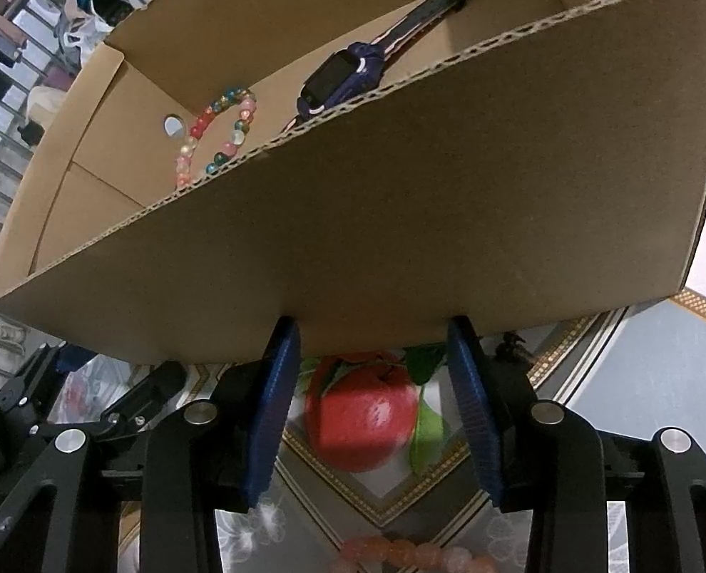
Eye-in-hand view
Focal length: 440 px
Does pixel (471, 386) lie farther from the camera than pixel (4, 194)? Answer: No
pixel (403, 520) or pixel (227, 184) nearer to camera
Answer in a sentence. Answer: It looks like pixel (227, 184) is nearer.
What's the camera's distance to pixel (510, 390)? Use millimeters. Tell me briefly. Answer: About 87 mm.
